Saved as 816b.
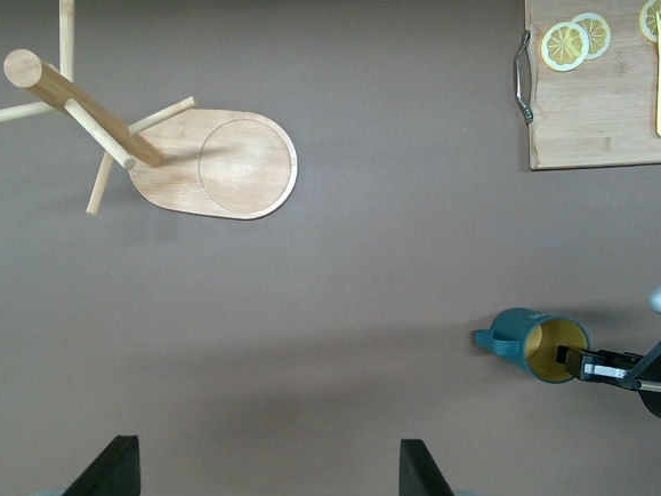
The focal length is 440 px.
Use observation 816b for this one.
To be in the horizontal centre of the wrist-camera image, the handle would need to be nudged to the left.
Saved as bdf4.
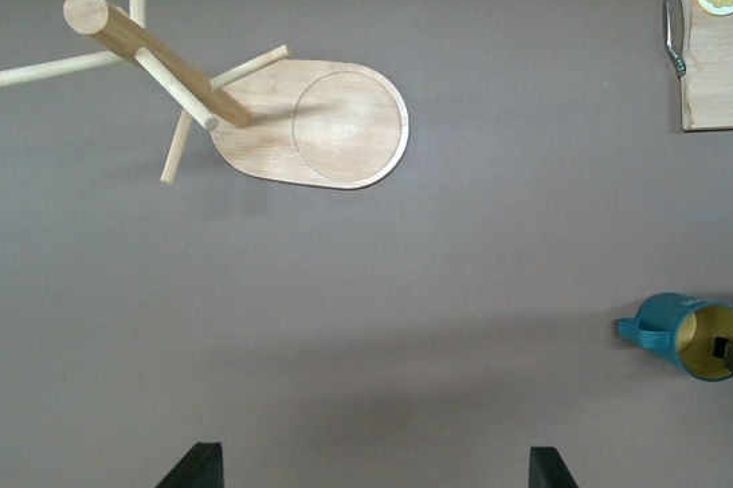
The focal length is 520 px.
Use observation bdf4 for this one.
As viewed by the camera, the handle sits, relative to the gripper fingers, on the right.
